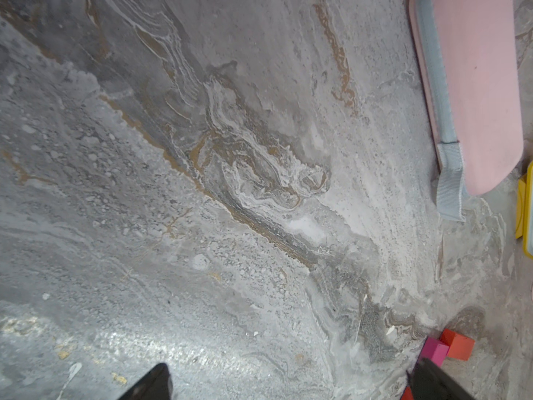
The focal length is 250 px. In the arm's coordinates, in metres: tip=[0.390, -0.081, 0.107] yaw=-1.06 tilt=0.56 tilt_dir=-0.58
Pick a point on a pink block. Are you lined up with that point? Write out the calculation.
Pink block: at (434, 351)
Going straight down, the gripper lands at: (229, 280)
Offset right in the image ≈ 0.232 m
Offset up in the image ≈ -0.128 m
Image right, in the arm's axes = (cos(yaw), sin(yaw)) = (cos(-1.06), sin(-1.06)) = (0.489, -0.872)
Image up, in the arm's axes = (-sin(yaw), cos(yaw)) = (0.872, 0.489)
Move = offset right × image right + offset up × image up = 0.232 × (0.489, -0.872) + (-0.128) × (0.872, 0.489) = (0.002, -0.265) m
Goal = tip + move = (0.390, -0.081) + (0.002, -0.265) = (0.392, -0.346) m
Distance to move = √(0.002² + (-0.265)²) = 0.265 m
Lined up (within 0.02 m)? 0.265 ≥ 0.02, so no
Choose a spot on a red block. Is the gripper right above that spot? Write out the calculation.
Red block: at (461, 345)
Going straight down, the gripper lands at: (229, 280)
Offset right in the image ≈ 0.288 m
Offset up in the image ≈ -0.139 m
Image right, in the arm's axes = (cos(yaw), sin(yaw)) = (cos(-1.06), sin(-1.06)) = (0.489, -0.872)
Image up, in the arm's axes = (-sin(yaw), cos(yaw)) = (0.872, 0.489)
Move = offset right × image right + offset up × image up = 0.288 × (0.489, -0.872) + (-0.139) × (0.872, 0.489) = (0.020, -0.319) m
Goal = tip + move = (0.390, -0.081) + (0.020, -0.319) = (0.410, -0.400) m
Distance to move = √(0.020² + (-0.319)²) = 0.320 m
Lined up (within 0.02 m)? 0.320 ≥ 0.02, so no
